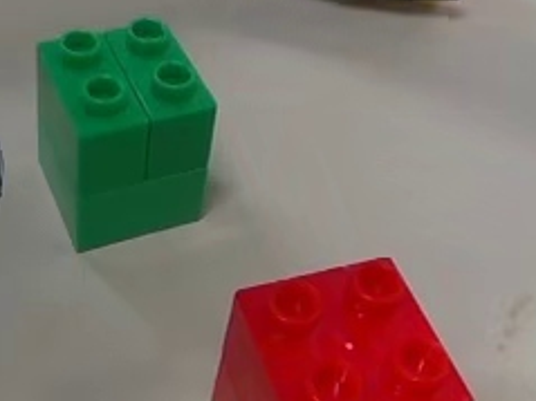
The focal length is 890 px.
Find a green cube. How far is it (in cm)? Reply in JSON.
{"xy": [122, 128], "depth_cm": 17.7}
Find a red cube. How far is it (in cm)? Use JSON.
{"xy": [344, 393], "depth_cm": 13.7}
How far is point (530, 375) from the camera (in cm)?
17.9
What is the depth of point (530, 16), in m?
0.284
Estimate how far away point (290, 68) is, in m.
0.245
